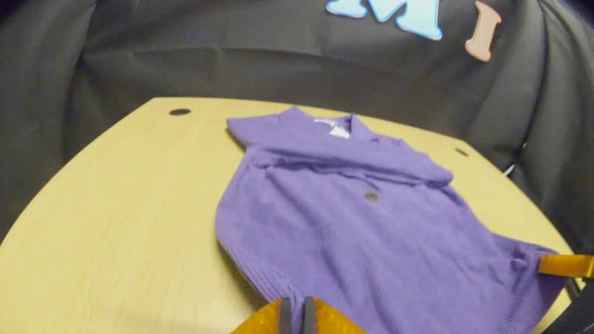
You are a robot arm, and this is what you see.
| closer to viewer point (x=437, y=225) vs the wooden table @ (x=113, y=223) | wooden table @ (x=113, y=223) |
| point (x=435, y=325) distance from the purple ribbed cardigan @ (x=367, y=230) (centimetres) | 17 |
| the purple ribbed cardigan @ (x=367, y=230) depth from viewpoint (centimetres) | 30 |
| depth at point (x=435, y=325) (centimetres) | 18 |
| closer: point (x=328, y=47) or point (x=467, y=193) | point (x=467, y=193) |
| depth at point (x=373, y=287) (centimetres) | 22 |
